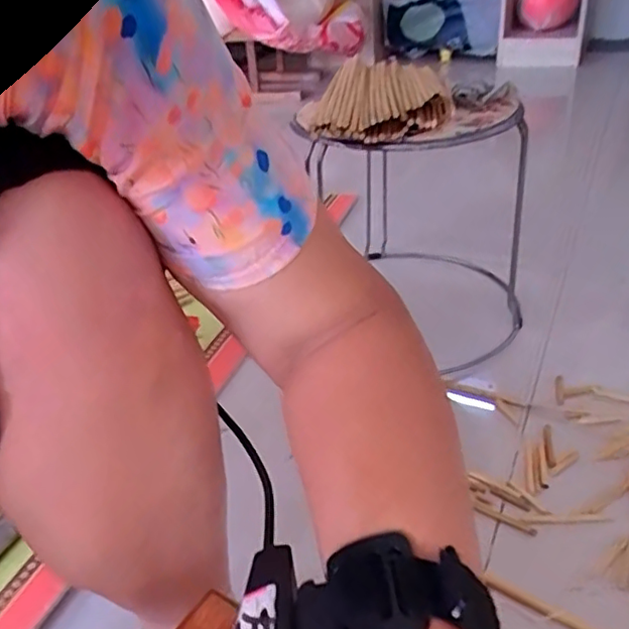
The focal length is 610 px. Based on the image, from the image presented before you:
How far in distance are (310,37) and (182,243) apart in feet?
6.065

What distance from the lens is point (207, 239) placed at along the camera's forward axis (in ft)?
0.802

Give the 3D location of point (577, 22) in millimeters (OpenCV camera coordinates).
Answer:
(769, -854, 1792)

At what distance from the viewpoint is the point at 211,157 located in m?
0.228

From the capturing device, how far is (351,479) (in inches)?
9.51

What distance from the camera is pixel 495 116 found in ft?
2.227

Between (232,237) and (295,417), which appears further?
(295,417)

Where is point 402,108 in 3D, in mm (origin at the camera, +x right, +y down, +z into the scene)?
(95, -221, 656)

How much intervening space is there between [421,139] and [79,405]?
528 millimetres

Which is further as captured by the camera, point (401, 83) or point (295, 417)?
point (401, 83)

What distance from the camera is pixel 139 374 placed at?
25.1cm

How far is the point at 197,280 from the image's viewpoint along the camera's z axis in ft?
0.898

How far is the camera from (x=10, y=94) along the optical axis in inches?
7.43

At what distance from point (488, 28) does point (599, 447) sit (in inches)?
65.90

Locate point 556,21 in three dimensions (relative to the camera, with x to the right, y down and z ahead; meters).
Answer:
(0.714, -0.863, 1.803)

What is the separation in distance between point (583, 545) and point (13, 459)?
0.557m

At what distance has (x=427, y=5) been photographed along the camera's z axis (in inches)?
80.72

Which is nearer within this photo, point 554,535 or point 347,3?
point 554,535

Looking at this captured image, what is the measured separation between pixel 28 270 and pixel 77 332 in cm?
2.8

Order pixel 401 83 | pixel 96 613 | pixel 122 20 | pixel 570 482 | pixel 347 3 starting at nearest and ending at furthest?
1. pixel 122 20
2. pixel 96 613
3. pixel 570 482
4. pixel 401 83
5. pixel 347 3

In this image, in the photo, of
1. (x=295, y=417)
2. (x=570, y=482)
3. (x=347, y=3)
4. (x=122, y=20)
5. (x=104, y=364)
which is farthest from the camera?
(x=347, y=3)

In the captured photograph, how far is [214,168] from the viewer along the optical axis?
22.9 centimetres

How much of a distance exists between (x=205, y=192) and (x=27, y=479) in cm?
14.3
